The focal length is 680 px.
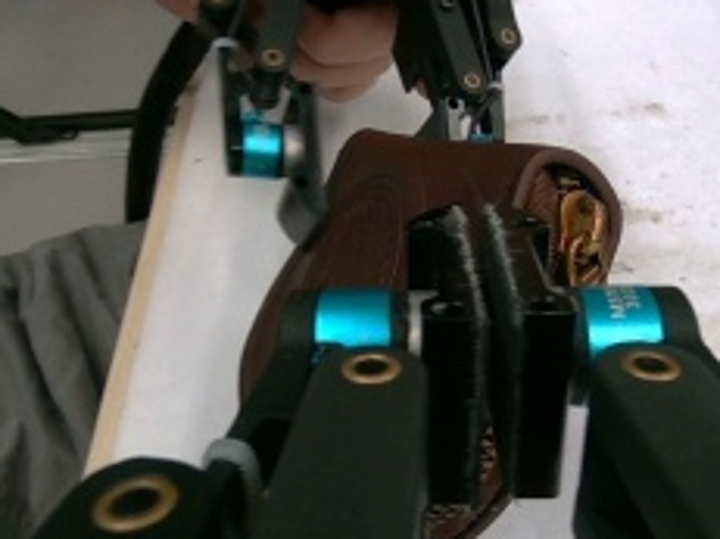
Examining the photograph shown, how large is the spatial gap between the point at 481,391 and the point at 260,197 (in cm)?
20.2

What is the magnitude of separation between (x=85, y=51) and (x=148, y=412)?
192.8cm

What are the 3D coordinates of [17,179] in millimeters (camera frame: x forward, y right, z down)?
(1508, -722, -190)

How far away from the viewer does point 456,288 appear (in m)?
0.10

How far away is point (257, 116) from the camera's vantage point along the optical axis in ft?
0.61

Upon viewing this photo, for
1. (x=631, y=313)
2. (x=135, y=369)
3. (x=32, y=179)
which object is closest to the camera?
(x=631, y=313)

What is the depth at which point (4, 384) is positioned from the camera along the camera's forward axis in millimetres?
333

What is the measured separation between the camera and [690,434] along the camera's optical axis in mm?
63

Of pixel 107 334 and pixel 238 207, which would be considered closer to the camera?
pixel 238 207

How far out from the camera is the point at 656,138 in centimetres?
27.7

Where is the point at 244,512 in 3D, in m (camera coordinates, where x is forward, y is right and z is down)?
(0.069, -0.012, 0.025)

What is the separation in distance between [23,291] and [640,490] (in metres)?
0.38

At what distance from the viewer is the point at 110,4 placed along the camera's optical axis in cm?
212.8

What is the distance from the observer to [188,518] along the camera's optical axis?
5.8 centimetres

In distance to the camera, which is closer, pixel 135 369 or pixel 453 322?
pixel 453 322

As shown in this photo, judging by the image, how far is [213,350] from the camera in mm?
223

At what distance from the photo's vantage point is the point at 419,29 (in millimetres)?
218

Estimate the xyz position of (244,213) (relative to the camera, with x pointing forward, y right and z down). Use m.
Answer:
(0.273, -0.045, -0.022)

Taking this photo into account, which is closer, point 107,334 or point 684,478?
point 684,478

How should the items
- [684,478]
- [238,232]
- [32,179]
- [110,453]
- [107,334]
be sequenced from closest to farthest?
1. [684,478]
2. [110,453]
3. [238,232]
4. [107,334]
5. [32,179]

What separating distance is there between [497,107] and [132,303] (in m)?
0.14

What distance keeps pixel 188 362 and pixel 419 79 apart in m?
0.12

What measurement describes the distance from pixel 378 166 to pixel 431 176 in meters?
0.02
